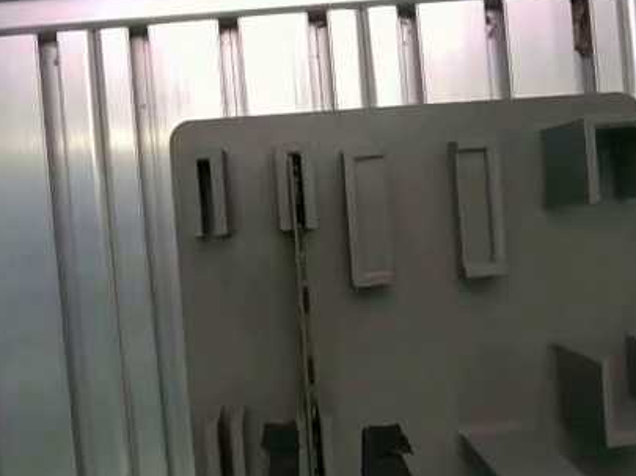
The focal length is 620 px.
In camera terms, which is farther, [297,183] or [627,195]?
[627,195]

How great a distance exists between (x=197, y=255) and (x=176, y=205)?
0.076 feet

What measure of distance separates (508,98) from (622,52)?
6.2 centimetres

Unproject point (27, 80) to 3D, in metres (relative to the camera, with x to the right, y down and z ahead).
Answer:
(-0.129, -0.069, 0.266)

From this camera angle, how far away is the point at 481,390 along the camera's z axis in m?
0.276

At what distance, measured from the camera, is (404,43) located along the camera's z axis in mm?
278

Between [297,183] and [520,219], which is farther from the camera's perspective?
[520,219]

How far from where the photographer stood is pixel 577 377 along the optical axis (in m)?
0.260

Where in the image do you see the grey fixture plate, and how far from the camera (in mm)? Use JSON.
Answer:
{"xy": [421, 347], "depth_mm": 274}

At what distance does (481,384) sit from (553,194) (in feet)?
0.289

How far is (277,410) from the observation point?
27.1 cm

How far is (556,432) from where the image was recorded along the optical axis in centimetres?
28.0

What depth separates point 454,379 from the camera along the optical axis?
27.5cm

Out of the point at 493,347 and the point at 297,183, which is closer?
the point at 297,183

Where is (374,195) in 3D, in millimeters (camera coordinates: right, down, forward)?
(23, -18, 261)

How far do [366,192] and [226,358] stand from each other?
0.093 metres

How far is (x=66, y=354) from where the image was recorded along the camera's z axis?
0.272 metres

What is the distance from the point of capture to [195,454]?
26.8 centimetres
